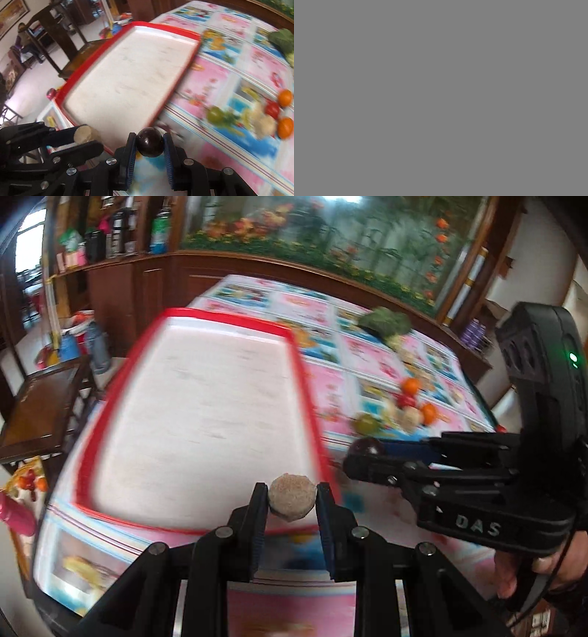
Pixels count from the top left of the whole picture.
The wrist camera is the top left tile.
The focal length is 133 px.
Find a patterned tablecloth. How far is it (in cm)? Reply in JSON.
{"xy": [225, 78], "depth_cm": 21.1}
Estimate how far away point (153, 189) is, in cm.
14.3
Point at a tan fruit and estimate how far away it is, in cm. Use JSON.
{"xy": [84, 133], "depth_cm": 12.7}
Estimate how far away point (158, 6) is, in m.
1.155
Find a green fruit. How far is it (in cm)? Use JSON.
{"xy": [214, 114], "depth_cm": 18.1}
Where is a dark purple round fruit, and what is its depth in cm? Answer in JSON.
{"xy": [149, 144], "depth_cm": 10.6}
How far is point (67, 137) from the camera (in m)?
0.131
